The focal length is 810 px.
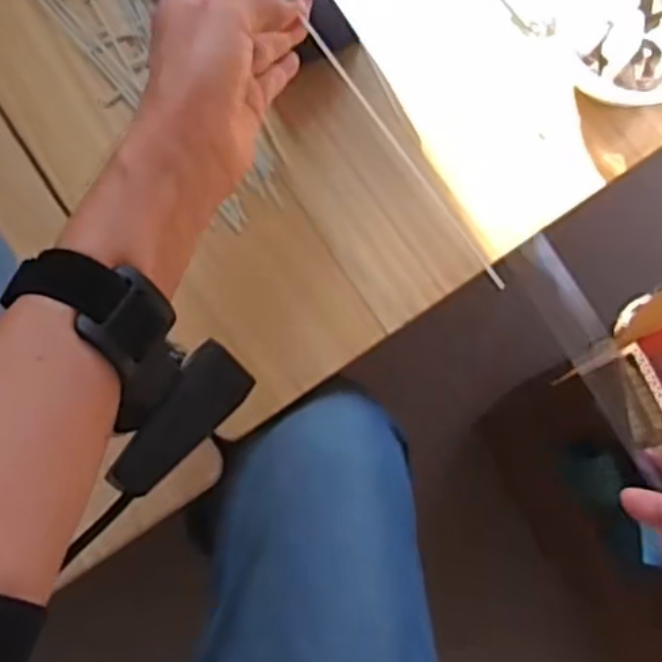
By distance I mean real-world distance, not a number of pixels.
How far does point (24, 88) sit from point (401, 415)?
675 mm

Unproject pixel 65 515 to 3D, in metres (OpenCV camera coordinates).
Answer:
(-0.094, 0.065, 0.283)

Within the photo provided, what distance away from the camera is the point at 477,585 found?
3.348ft

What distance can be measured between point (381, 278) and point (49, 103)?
0.242m

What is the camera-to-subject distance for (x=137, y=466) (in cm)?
32.6

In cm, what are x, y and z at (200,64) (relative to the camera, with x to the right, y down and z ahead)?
(-5.6, -11.3, 33.6)

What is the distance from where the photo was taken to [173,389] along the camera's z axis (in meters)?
0.333

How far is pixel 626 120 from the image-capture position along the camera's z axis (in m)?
0.530

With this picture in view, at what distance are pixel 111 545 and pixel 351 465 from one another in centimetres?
14.3

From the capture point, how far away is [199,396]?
0.338 metres

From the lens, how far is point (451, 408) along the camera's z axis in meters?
1.037

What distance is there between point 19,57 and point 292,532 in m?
0.351

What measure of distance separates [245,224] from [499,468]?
2.035 feet

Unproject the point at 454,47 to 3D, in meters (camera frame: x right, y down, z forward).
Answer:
(0.080, -0.186, 0.531)

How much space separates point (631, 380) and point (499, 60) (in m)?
0.227

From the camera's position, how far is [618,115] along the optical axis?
530mm

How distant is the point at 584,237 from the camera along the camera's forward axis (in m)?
1.101

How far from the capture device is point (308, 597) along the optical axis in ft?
1.463
